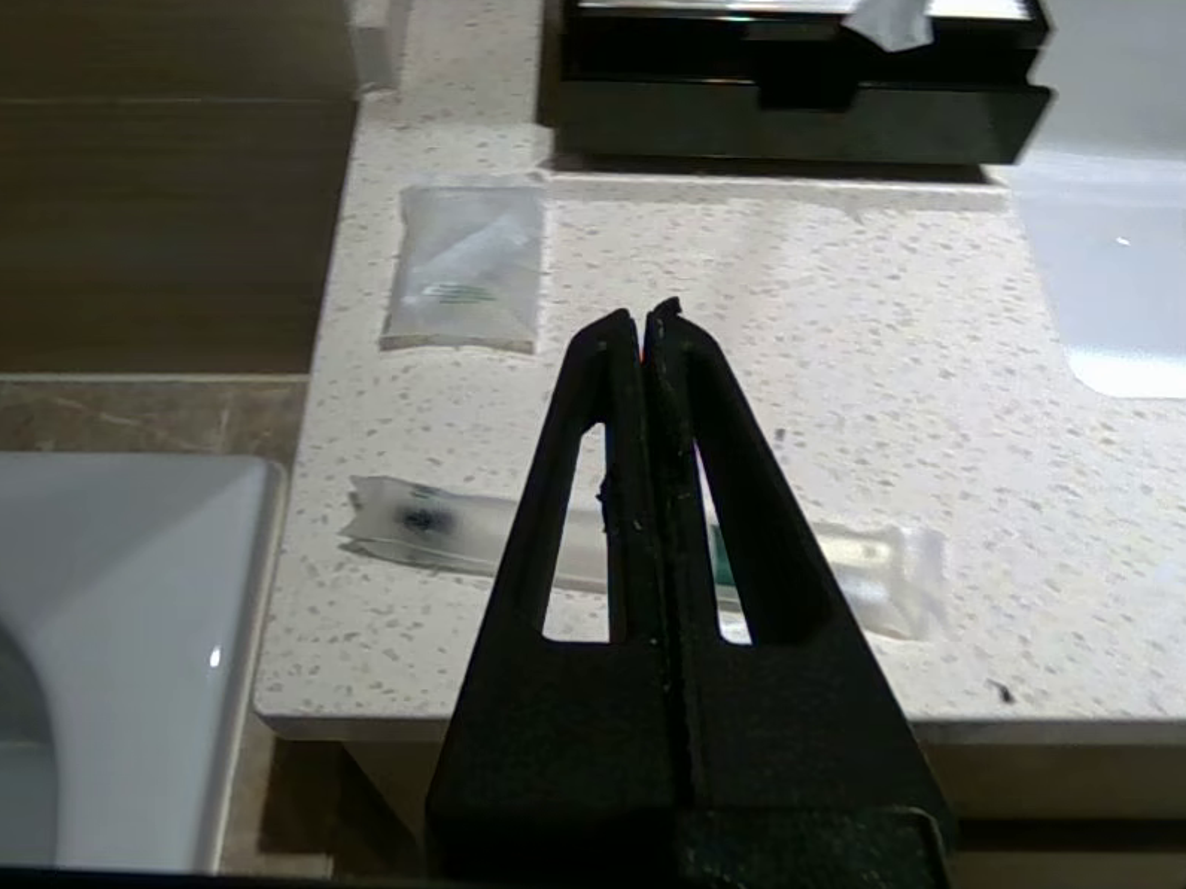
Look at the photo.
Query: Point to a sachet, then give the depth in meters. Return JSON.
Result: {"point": [468, 267], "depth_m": 0.404}
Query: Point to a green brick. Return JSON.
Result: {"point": null}
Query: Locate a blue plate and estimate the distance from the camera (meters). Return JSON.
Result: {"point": null, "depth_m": null}
